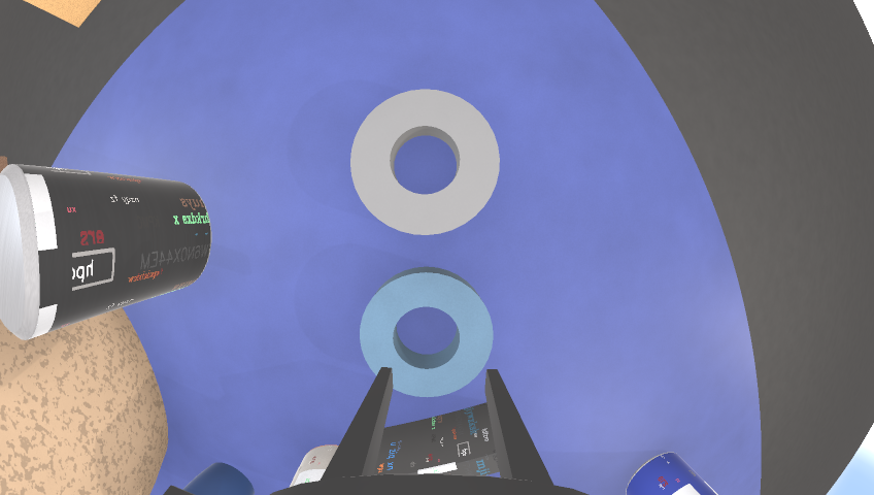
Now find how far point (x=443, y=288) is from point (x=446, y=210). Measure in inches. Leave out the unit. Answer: 1.4
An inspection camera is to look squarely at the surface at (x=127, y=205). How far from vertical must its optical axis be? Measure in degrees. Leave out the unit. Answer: 90
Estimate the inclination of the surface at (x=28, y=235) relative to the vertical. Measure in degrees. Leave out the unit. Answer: 45
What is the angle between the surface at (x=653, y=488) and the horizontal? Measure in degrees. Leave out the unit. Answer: 90
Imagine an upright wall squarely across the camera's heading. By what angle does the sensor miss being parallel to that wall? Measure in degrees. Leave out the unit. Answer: 85
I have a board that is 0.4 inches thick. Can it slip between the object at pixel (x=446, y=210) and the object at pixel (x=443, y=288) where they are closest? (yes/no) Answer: Yes.
